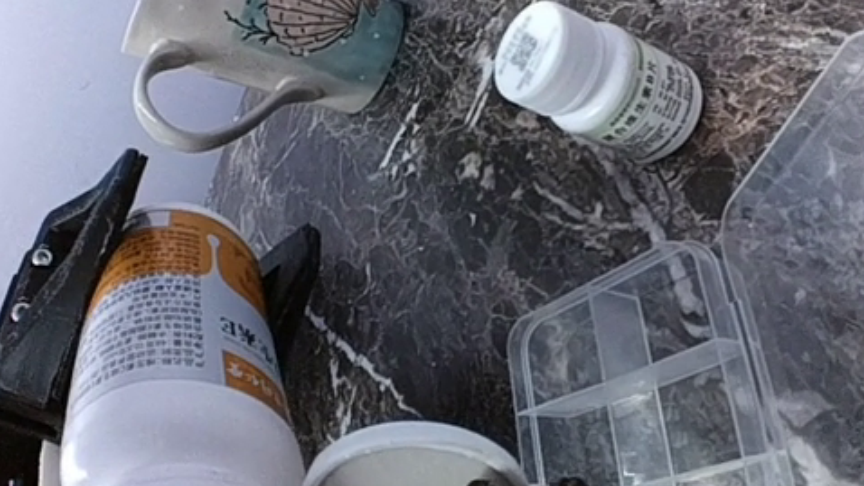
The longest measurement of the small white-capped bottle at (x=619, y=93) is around 5 centimetres.
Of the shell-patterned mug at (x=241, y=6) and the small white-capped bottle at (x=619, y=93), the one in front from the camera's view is the small white-capped bottle.
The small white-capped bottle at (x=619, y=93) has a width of 3 centimetres.
